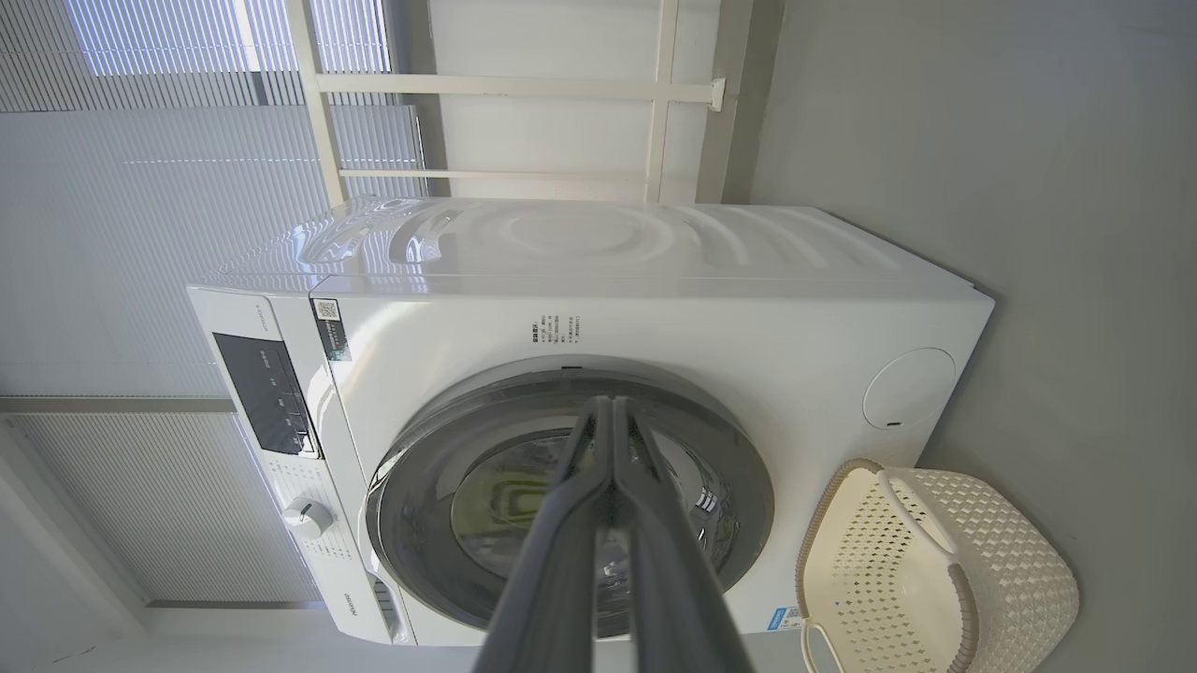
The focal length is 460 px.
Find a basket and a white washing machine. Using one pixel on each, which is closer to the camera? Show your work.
Basket: at (1010, 569), depth ~ 35.4 cm
White washing machine: at (655, 318), depth ~ 41.8 cm
Comparison: 35.4 < 41.8
Answer: basket
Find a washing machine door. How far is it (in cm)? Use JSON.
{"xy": [439, 522], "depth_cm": 52.1}
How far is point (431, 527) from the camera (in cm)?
51.8
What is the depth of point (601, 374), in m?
0.415
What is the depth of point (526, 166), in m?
1.076
